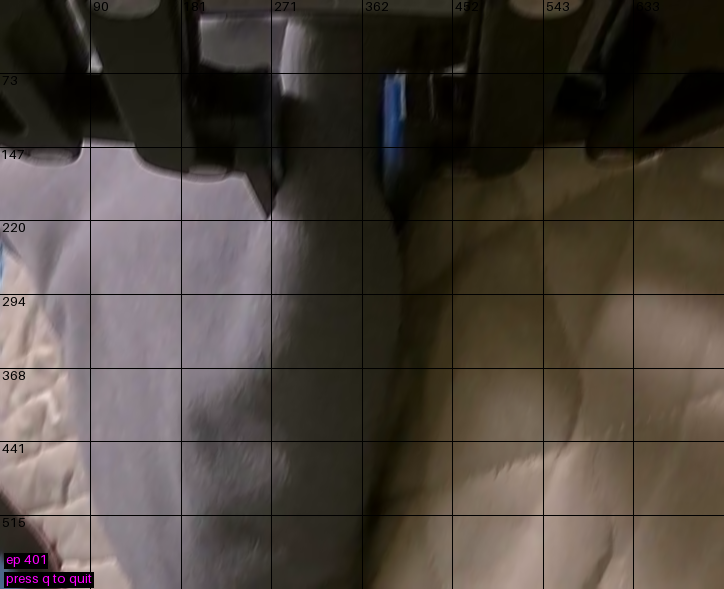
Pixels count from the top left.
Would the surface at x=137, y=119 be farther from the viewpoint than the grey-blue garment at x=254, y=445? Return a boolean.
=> False
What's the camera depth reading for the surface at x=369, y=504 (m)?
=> 0.167 meters.
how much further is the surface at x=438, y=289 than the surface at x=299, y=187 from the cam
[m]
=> 0.035 meters.
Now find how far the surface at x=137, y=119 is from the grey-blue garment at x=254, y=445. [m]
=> 0.077 meters.
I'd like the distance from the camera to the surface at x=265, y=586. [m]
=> 0.151 meters.
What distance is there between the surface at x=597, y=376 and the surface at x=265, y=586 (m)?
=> 0.087 meters.
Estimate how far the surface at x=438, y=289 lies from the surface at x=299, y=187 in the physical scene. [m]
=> 0.048 meters.
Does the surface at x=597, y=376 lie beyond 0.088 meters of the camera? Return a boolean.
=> True
